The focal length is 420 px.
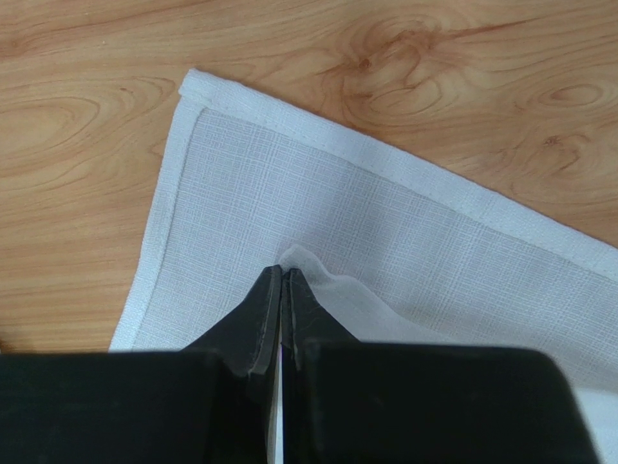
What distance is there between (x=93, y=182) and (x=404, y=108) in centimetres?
12.0

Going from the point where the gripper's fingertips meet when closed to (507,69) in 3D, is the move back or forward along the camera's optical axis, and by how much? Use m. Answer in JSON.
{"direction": "back", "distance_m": 0.018}

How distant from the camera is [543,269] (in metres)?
0.143

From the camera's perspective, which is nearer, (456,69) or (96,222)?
(456,69)

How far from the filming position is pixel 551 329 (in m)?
0.146

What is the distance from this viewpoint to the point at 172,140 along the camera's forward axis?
150 millimetres

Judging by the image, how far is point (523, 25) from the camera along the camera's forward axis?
0.128 meters

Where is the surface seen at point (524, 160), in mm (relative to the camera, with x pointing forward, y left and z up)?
(136, -68, 23)

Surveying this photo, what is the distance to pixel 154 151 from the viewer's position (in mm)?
152

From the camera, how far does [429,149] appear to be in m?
0.139

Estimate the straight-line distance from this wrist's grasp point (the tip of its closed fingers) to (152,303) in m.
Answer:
0.057

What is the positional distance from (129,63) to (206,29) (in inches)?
1.25

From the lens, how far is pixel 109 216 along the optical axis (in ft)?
0.527

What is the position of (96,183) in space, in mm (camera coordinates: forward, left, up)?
(158, 84, 19)

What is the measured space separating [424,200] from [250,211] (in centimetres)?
6.1

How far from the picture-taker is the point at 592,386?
148mm

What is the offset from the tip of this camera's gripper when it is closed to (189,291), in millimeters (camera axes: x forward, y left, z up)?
(13, 37, -7)

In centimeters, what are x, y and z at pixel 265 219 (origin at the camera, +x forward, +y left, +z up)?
(15.1, 1.6, 0.5)

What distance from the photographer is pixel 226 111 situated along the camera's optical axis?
145mm

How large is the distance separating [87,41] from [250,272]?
10.5 centimetres

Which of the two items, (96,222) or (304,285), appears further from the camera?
(96,222)

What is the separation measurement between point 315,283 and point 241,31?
9.1 centimetres

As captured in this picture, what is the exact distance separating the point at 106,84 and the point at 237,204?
6.6 centimetres

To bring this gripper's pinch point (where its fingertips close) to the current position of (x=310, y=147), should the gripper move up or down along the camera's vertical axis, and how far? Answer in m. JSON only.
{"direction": "up", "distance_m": 0.046}

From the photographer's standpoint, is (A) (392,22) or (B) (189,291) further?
(B) (189,291)
